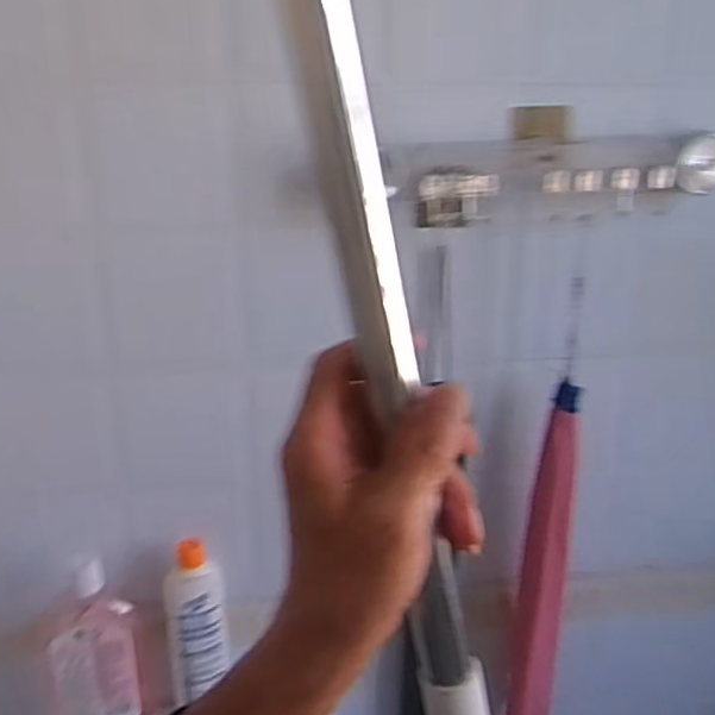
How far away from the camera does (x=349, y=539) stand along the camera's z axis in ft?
0.944

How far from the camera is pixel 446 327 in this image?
82.2cm

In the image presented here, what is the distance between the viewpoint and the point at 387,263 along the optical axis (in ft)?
0.985

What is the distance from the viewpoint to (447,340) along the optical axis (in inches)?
32.54

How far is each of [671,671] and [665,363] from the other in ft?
1.426

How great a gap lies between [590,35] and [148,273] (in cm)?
54.4

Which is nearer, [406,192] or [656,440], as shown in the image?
[406,192]

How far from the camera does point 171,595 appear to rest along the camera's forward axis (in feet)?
2.835

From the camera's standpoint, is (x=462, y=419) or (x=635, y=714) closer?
(x=462, y=419)

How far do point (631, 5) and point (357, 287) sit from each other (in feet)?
2.180

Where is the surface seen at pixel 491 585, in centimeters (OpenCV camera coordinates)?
(16.7, 28.4, 92.7)

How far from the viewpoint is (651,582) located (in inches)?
38.36

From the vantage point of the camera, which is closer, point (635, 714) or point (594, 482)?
point (594, 482)

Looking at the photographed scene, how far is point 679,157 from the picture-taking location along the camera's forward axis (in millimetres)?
760

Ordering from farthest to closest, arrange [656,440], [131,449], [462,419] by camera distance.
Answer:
[656,440] → [131,449] → [462,419]

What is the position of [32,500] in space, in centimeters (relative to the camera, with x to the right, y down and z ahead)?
(-36.8, 16.2, 84.3)

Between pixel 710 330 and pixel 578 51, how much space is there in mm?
363

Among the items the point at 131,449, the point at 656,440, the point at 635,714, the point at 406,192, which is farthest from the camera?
the point at 635,714

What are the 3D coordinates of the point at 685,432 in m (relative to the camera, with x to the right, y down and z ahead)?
(0.408, 0.094, 0.932)

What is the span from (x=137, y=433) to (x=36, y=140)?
320 millimetres

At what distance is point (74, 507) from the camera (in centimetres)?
84.7

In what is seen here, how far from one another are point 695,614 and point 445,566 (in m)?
0.800

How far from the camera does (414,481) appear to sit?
29.2 cm
